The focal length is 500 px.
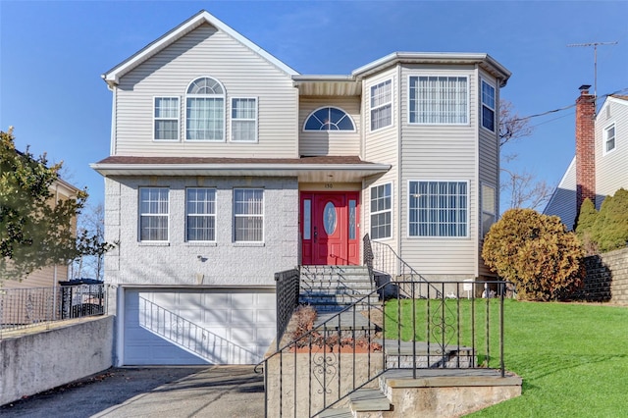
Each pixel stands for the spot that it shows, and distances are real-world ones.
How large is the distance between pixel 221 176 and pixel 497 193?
7.77 metres

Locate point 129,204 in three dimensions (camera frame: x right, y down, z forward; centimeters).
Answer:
(-494, -12, 1334)

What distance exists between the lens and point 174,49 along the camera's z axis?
14.4 m

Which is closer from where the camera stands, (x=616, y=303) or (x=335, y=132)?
(x=616, y=303)

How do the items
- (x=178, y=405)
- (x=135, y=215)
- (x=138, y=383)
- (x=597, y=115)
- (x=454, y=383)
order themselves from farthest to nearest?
(x=597, y=115) → (x=135, y=215) → (x=138, y=383) → (x=178, y=405) → (x=454, y=383)

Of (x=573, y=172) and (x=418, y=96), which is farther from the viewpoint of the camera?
(x=573, y=172)

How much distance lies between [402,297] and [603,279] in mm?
5122

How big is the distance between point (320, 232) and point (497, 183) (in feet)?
17.3

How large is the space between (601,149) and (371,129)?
10.2 metres

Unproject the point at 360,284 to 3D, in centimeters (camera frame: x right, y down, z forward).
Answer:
(114, 184, 1224)

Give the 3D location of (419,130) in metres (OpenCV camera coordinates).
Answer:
(2.84, -2.13, 13.46)

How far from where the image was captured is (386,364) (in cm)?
653

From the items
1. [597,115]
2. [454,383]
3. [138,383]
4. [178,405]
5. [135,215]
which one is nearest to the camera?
[454,383]

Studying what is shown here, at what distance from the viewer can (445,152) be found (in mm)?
13430

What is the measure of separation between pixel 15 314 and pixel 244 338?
5447 millimetres

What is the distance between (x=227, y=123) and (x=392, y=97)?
15.5 feet

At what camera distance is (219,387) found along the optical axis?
1053 cm

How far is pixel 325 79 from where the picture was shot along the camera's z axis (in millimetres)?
14000

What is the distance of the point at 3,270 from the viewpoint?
988 cm

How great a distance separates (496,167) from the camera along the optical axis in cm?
1419

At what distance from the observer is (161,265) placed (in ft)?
43.6

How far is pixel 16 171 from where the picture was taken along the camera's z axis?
32.0 feet

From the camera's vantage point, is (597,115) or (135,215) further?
(597,115)
